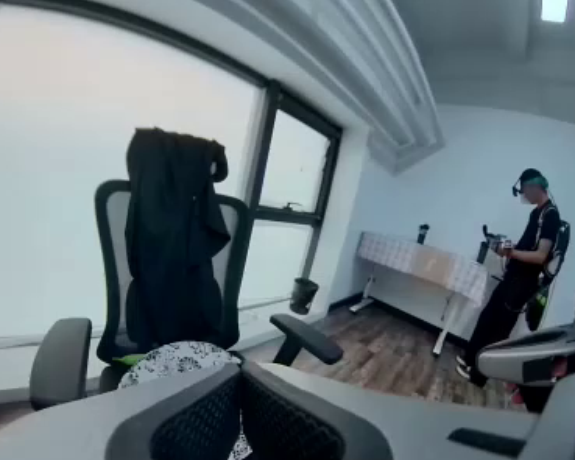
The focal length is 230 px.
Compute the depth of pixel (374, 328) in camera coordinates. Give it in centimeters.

Around 219.4 cm.

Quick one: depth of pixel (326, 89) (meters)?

The camera is 1.478 m from pixel (326, 89).

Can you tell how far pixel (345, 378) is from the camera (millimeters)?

1390 mm or so.

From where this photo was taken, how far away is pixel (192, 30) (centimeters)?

92.1 cm, roughly.

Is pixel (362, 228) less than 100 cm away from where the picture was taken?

No

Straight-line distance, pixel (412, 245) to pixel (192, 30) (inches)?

roughly 90.0 in

